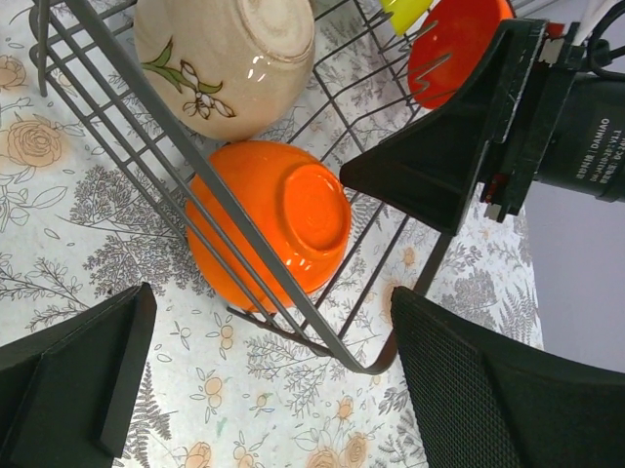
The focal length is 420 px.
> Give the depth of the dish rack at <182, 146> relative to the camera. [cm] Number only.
15.7
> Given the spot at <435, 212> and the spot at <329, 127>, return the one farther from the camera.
spot at <329, 127>
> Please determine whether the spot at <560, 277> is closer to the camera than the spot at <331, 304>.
nope
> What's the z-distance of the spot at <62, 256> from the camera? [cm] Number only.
21.9
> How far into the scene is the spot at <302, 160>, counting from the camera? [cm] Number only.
25.4
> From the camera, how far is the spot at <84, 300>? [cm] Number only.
22.5
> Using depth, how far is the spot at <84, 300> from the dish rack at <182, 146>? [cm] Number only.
12.6
